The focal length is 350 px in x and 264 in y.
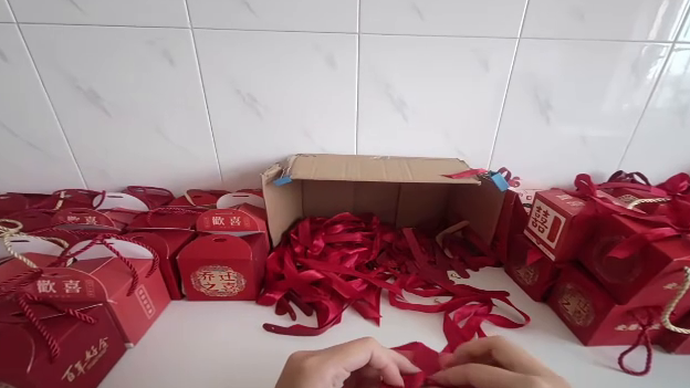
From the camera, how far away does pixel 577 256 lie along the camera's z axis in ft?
1.330

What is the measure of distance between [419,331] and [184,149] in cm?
56.5

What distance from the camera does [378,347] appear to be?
0.216 meters

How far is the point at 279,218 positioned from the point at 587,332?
0.477 meters

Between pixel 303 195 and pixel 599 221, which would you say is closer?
pixel 599 221

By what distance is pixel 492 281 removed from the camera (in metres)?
0.519

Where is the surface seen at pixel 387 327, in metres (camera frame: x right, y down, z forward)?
(0.053, 0.220, 0.418)

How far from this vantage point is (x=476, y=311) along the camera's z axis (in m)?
0.431

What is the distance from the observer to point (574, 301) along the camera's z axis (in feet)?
1.323

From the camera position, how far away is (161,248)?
1.492 feet

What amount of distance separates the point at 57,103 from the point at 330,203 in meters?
0.519

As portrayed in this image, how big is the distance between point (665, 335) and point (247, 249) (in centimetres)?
52.5

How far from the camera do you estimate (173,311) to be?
1.502ft

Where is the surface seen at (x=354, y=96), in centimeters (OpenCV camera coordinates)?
(1.8, -21.9, 61.4)

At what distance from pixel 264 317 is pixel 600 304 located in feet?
1.291

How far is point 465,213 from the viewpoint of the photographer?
0.637 meters

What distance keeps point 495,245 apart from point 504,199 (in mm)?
111

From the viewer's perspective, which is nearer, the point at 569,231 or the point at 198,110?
the point at 569,231

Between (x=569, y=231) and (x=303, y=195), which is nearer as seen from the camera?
(x=569, y=231)

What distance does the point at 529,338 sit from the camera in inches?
15.50

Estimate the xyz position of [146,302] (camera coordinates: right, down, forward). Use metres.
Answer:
(-0.234, 0.172, 0.423)
